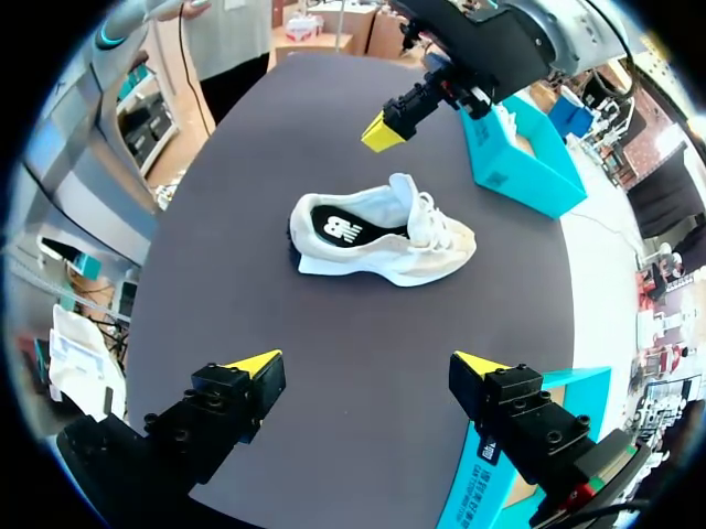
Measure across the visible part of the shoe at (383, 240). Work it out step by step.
True span ≈ 14.1 cm
Edge pixels: (371, 188), (393, 283)
Apparent span = √((393 - 371)² + (283 - 188)²) = 98 px
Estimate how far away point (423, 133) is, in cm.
48.8
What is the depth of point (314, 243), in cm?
27.1
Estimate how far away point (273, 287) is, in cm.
33.0
